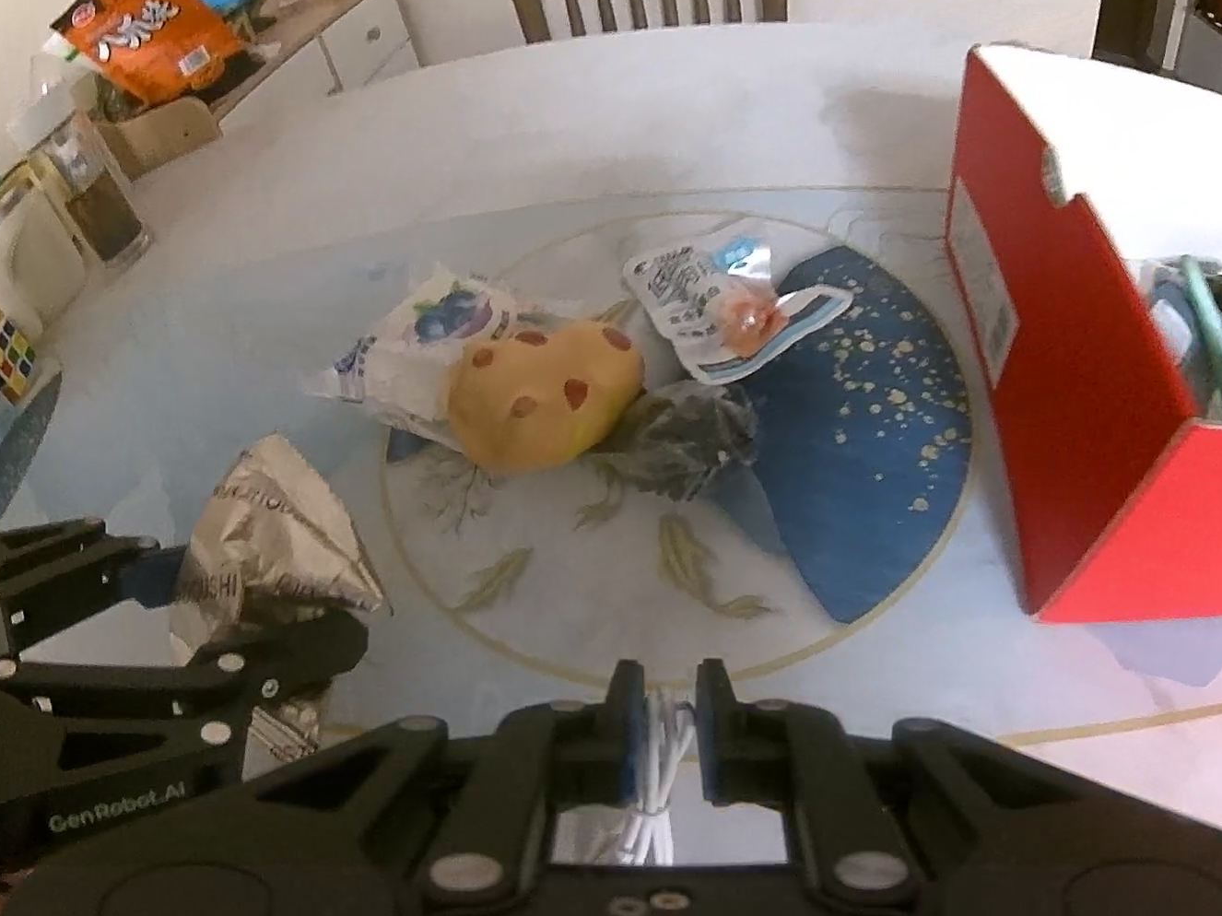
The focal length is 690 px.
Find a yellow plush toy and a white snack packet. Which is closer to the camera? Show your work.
Yellow plush toy: pixel (539, 400), depth ~ 21.3 cm
White snack packet: pixel (706, 299), depth ~ 26.6 cm
Comparison: 21.3 < 26.6
Closer to the camera: yellow plush toy
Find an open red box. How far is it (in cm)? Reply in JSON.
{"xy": [1100, 437], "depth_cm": 14.9}
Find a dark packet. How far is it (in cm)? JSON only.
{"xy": [687, 437], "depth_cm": 20.8}
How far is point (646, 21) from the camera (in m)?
0.91
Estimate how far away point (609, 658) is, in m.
0.21
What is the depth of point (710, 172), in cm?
34.3
